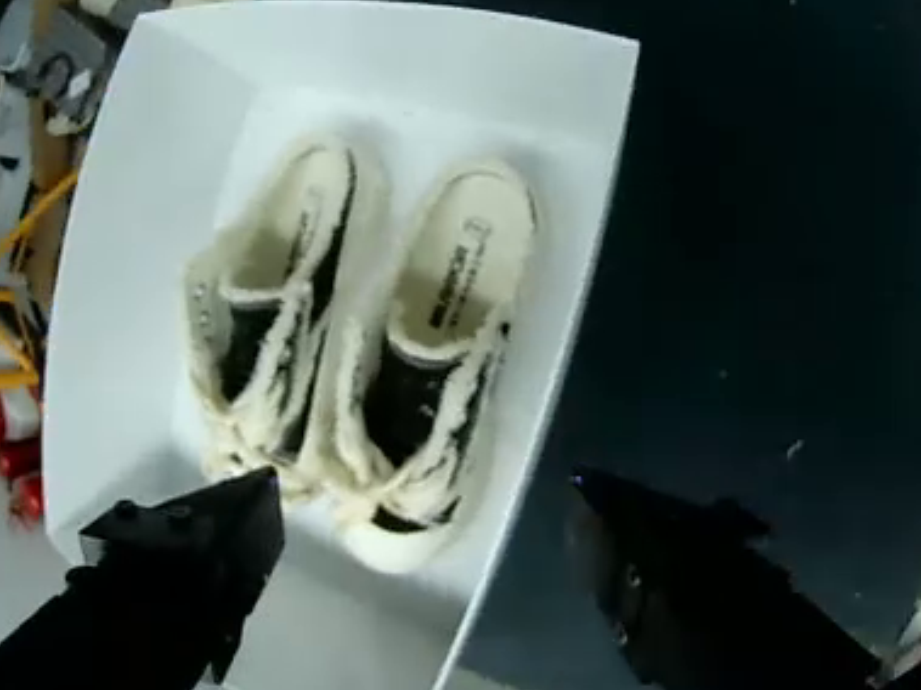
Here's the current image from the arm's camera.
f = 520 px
Query: From what you can see, is the shoe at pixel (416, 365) too wide to fit between fingers opened to 5 in? Return a boolean.
Result: false
Query: For the shoe at pixel (416, 365) to reach the location of the white box at pixel (351, 647), what distances along the camera's left/right, up/down and forward/back are needed?
Result: left: 1.8 in, down: 8.2 in and forward: 1.5 in
Query: Which vertical direction in the image is the white box at pixel (351, 647) from the insole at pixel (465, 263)? Answer up or down.
Result: down
